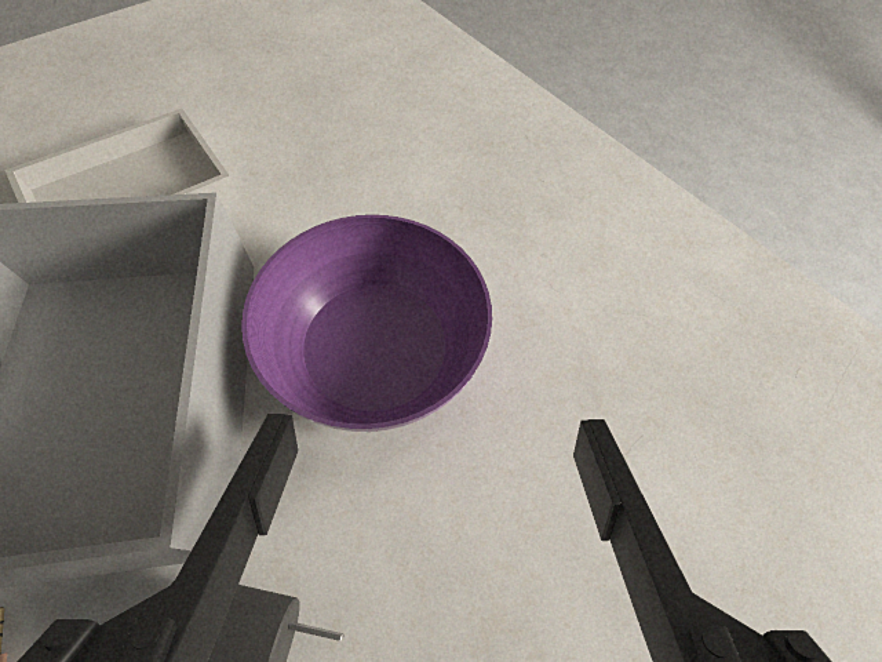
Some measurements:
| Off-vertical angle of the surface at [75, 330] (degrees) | 90 |
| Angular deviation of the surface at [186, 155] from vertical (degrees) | 90 |
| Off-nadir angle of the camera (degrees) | 29 |
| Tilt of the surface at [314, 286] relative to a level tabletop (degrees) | 54 |
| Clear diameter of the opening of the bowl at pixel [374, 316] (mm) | 92 |
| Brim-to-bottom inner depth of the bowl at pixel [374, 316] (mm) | 30 |
